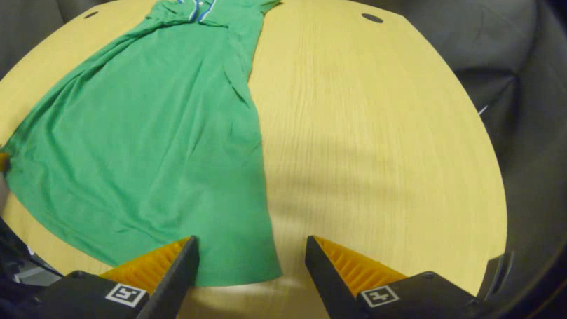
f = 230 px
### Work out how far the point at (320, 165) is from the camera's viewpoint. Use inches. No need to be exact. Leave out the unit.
7

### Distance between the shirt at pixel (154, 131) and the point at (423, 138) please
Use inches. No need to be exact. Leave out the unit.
11

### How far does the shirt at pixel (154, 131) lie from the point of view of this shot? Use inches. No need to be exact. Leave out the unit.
7

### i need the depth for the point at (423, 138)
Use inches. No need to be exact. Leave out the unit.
8

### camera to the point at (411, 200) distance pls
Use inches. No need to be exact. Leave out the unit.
7

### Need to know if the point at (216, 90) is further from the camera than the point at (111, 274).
yes

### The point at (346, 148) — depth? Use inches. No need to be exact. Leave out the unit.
8

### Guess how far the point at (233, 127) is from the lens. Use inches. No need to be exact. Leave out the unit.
8

